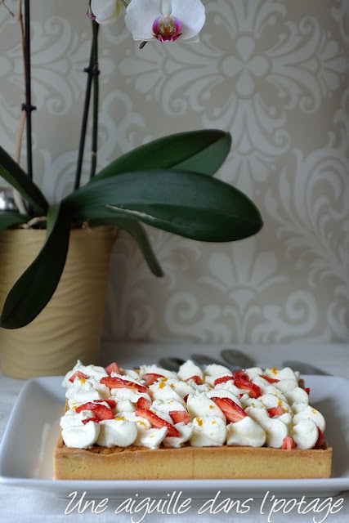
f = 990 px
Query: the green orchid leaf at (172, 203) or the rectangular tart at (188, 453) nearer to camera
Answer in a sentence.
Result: Of the green orchid leaf at (172, 203) and the rectangular tart at (188, 453), the lower depth value goes to the rectangular tart.
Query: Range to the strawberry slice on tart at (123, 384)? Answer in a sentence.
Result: The distance between the camera and the strawberry slice on tart at (123, 384) comes out to 846 mm.
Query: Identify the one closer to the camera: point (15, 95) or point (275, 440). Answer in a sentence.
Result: Depth-wise, of point (15, 95) and point (275, 440), the nearer is point (275, 440).
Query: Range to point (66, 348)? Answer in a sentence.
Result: In this image, the depth of point (66, 348) is roughly 1010 mm.
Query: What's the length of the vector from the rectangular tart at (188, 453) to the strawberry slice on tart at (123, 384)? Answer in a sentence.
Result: The Euclidean distance from the rectangular tart at (188, 453) to the strawberry slice on tart at (123, 384) measures 107 mm.
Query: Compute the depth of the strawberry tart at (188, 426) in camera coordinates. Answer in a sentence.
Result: Measured from the camera, the strawberry tart at (188, 426) is 776 mm away.
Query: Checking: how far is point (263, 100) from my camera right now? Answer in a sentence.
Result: In this image, the depth of point (263, 100) is roughly 1142 mm.
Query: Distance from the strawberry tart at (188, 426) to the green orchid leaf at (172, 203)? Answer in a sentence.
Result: The strawberry tart at (188, 426) lies at a distance from the green orchid leaf at (172, 203) of about 216 mm.
